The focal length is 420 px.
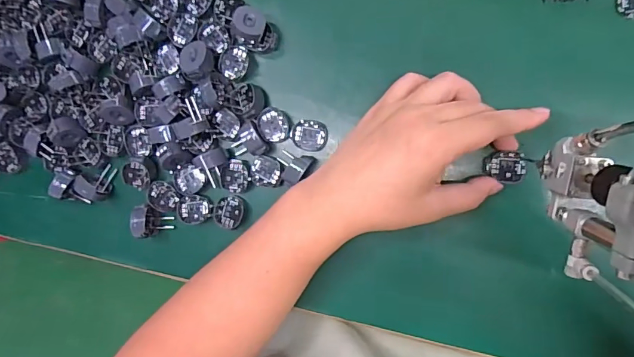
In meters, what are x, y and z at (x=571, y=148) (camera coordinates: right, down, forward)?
(0.150, -0.018, 0.249)

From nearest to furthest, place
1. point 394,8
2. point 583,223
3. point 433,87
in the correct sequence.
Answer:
point 583,223 → point 433,87 → point 394,8

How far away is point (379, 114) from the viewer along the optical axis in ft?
1.033

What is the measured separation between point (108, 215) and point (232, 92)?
0.167 meters

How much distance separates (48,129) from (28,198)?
0.277ft

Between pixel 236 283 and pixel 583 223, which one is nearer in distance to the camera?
pixel 583 223

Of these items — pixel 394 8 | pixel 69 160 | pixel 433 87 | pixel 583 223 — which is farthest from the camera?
pixel 69 160

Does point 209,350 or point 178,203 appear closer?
point 209,350

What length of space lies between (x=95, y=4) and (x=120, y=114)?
0.303ft

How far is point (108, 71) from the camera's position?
1.203ft

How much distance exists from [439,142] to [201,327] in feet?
0.723

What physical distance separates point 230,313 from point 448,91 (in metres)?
0.229

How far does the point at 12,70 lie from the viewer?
38.5 cm

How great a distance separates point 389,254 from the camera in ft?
1.148

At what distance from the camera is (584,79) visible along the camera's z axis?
12.82 inches

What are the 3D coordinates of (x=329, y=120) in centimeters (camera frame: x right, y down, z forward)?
(1.1, -4.9, 35.1)

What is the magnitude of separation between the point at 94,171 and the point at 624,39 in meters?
0.444

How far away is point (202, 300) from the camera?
12.77 inches

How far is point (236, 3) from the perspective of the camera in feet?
1.104

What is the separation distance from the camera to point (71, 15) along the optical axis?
0.368m

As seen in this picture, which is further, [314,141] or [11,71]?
[11,71]

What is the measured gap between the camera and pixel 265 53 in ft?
1.157

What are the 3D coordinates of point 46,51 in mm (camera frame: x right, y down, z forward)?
(-233, -109, 362)
